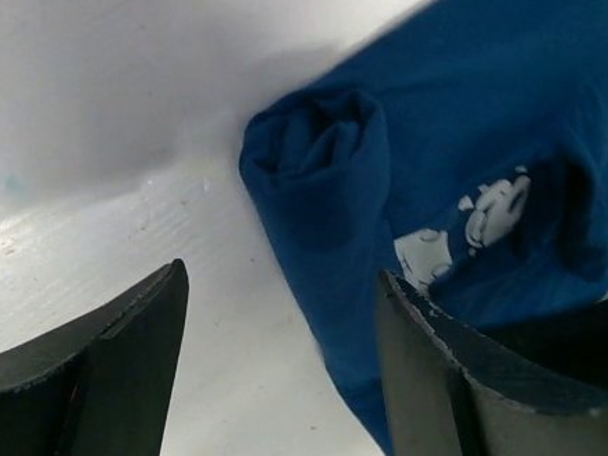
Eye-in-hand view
> how much further does the gripper need to advance to be level with the blue cloth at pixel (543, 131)
In mm, please. Return JSON.
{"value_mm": 96}
> left shift needed to align gripper with the blue cloth? Return JSON.
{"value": false}
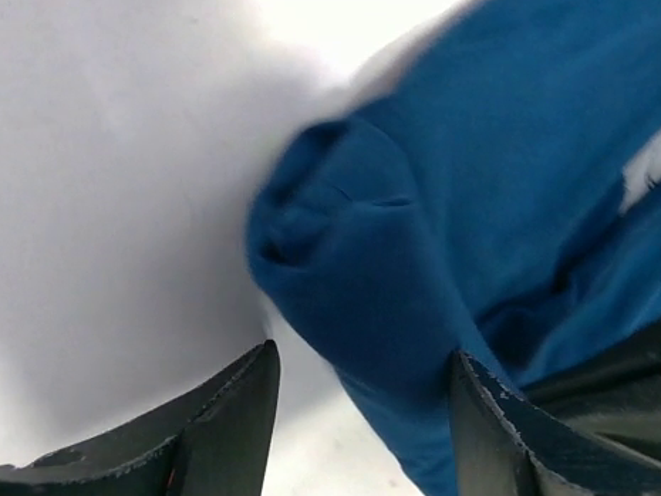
> how much further does the gripper need to advance to be level with the blue cloth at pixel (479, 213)
In mm, please. Return JSON.
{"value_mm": 49}
> left shift needed to align gripper with the blue cloth? Return JSON.
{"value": false}
